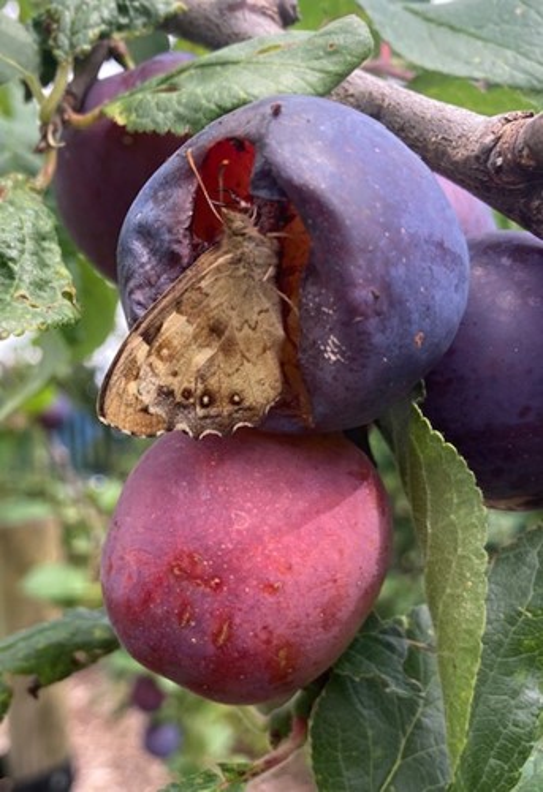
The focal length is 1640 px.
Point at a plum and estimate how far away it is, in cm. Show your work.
Position in the image: (326, 241)
Edge pixels: (190, 139), (440, 354)
Apparent span = √((440 - 190)² + (354 - 139)²) = 330 px
True span ≈ 3.9 cm
Distance = focal length · true span / apparent span = 1640 · 3.9 / 330 = 19.4 cm
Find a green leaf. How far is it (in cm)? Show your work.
Position in the image: (447, 557)
Edge pixels: (415, 405), (453, 765)
Apparent span = √((453 - 415)² + (765 - 405)²) = 362 px
True span ≈ 4.4 cm
Distance = focal length · true span / apparent span = 1640 · 4.4 / 362 = 19.9 cm
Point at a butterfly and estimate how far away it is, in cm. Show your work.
Position in the image: (205, 345)
Edge pixels: (144, 435), (274, 239)
Apparent span = √((274 - 144)² + (435 - 239)²) = 235 px
True span ≈ 2.8 cm
Distance = focal length · true span / apparent span = 1640 · 2.8 / 235 = 19.5 cm
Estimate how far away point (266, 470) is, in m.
0.206
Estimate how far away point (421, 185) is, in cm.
19.5
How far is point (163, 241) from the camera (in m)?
0.198
